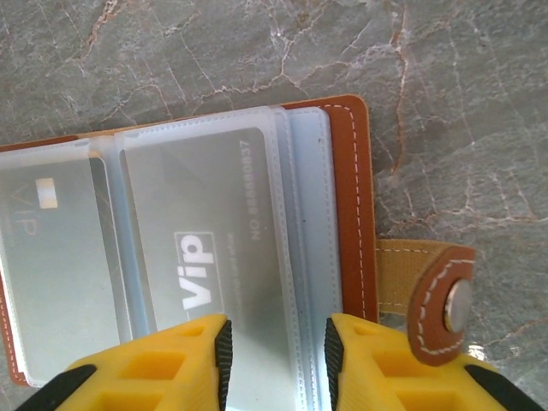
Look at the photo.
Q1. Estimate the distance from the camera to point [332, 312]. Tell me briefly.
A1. Roughly 9.7 cm.

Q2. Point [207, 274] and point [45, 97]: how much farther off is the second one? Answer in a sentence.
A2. Depth difference is 2.5 cm.

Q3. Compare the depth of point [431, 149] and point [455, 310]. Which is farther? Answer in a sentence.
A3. Point [431, 149] is the more distant one.

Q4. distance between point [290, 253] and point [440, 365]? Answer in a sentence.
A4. That's roughly 4.6 cm.

